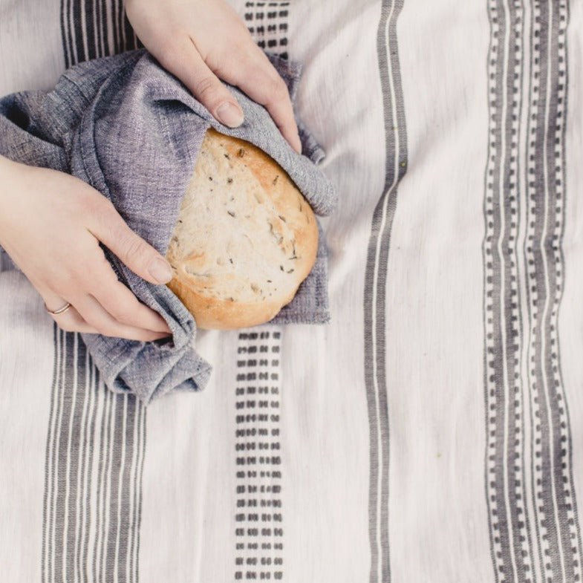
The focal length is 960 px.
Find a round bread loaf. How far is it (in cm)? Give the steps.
Pixel: (239, 236)
Edge pixels: (236, 327), (243, 141)
Size in pixels = sqrt((243 - 236)^2 + (327 - 141)^2) = 186 px
Actual size: about 12.5 cm
Distance from the camera = focal length * actual size / size in pixels = 960 * 12.5 / 186 = 64.5 cm
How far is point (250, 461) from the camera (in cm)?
71.1
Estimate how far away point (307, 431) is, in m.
0.711
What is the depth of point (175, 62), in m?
0.651
